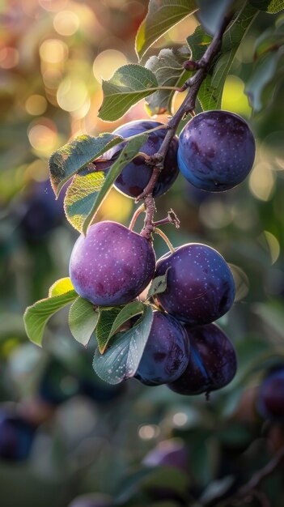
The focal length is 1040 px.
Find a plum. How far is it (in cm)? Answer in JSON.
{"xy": [111, 264], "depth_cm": 56.7}
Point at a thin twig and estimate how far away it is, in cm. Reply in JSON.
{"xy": [178, 117], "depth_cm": 59.6}
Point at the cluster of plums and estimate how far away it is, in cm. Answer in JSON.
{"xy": [186, 266], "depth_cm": 58.7}
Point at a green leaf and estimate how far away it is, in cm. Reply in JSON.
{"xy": [225, 58], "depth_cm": 61.1}
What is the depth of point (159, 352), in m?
0.574
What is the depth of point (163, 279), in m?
0.581
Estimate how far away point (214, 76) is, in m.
0.619
